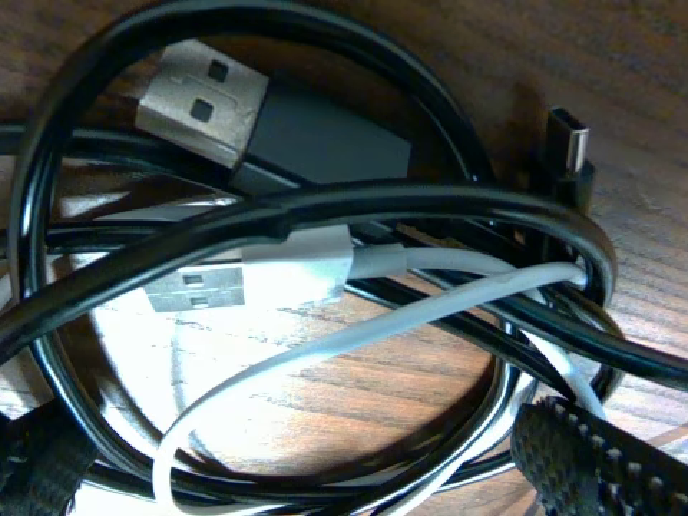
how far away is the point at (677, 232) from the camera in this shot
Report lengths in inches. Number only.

4.1

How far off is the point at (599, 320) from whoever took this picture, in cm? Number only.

8.5

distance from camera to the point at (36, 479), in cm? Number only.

7.5

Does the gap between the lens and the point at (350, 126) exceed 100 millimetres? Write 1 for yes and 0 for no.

0

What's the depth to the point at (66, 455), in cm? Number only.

8.4

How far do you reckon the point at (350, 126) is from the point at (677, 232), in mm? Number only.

79

